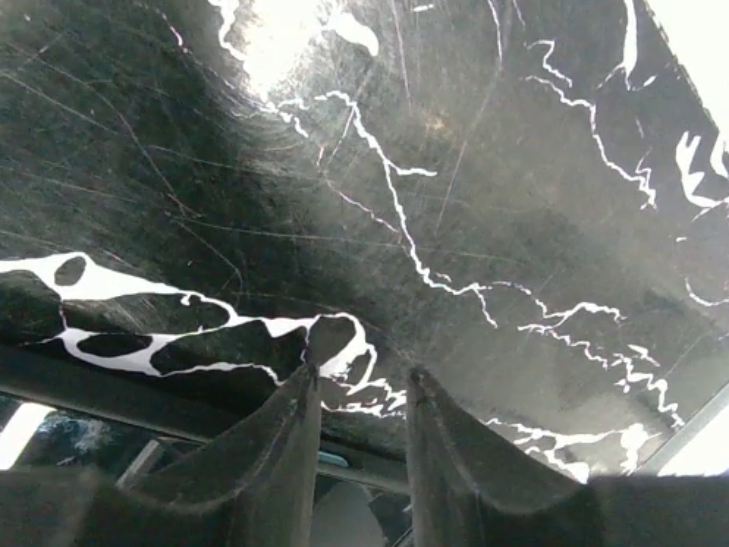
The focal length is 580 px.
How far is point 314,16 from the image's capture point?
10.6 centimetres

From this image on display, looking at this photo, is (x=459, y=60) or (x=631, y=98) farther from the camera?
(x=631, y=98)

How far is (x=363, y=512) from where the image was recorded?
0.182 m

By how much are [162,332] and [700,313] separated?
193 mm

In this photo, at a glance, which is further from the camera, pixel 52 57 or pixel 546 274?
pixel 546 274

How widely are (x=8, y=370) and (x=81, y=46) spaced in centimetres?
6.2

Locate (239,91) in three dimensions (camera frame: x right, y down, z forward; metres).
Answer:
(-0.023, -0.033, 0.108)

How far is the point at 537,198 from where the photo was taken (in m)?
0.151

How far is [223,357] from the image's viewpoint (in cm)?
13.6

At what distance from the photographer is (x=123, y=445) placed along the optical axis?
128mm

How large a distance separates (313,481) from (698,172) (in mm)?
143

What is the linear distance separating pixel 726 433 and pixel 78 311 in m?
0.308

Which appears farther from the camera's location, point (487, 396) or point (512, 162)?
point (487, 396)

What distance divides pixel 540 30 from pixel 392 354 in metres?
0.087

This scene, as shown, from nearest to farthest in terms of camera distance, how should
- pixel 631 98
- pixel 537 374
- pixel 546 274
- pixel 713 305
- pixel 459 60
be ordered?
pixel 459 60, pixel 631 98, pixel 546 274, pixel 537 374, pixel 713 305

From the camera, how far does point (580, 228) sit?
16.3cm

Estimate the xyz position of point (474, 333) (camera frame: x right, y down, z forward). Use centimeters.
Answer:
(3.2, 1.8, 16.8)

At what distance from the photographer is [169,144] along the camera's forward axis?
0.351 feet

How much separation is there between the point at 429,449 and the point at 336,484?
0.080 metres

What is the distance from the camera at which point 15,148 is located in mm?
98

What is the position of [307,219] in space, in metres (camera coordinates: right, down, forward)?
(-0.012, -0.012, 0.127)

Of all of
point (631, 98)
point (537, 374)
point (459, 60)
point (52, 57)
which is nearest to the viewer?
point (52, 57)

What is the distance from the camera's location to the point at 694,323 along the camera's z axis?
0.217m
